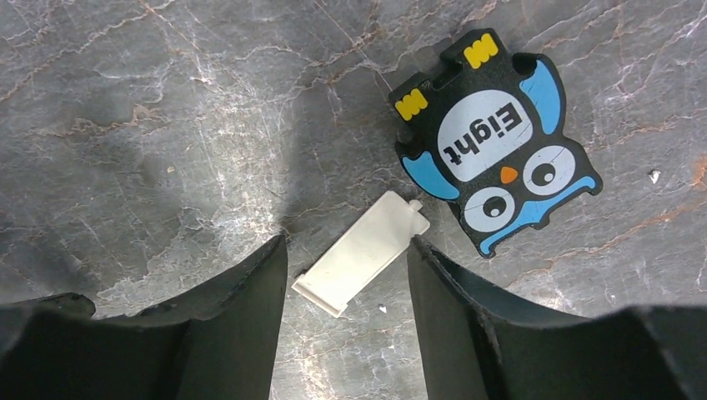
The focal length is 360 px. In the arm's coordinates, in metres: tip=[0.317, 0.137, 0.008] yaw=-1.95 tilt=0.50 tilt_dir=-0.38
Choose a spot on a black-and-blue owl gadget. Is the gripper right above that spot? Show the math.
Black-and-blue owl gadget: pixel (489, 157)
Going straight down, the gripper lands at: (347, 238)
Gap right in the picture ~ 0.046 m
Gap up in the picture ~ 0.041 m
Picture right, in the arm's axes = (cos(yaw), sin(yaw)) = (cos(-1.95), sin(-1.95)) = (-0.370, -0.929)
Picture up, in the arm's axes = (-sin(yaw), cos(yaw)) = (0.929, -0.370)
Move = gap right * picture right + gap up * picture up = 0.046 * (-0.370, -0.929) + 0.041 * (0.929, -0.370) = (0.021, -0.058) m
Goal = tip + move = (0.317, 0.137) + (0.021, -0.058) = (0.338, 0.079) m
Length of the move = sqrt(0.021**2 + (-0.058)**2) = 0.062 m
Lined up (within 0.02 m)? 0.062 >= 0.02, so no
